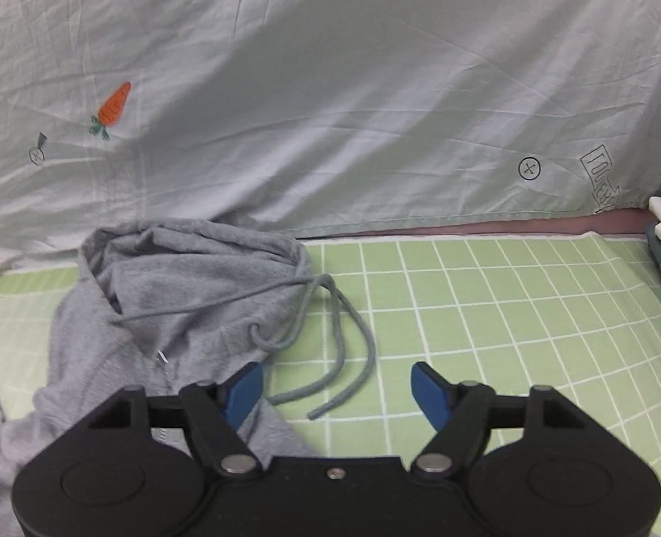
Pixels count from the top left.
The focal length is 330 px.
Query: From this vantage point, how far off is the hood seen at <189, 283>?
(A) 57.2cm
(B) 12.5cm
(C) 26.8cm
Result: C
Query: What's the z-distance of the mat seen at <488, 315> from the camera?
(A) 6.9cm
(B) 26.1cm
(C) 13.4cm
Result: B
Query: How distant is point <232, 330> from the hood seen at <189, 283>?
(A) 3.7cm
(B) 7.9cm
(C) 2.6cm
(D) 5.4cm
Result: B
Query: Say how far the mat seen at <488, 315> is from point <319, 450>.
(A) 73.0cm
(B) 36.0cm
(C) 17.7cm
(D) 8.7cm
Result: C
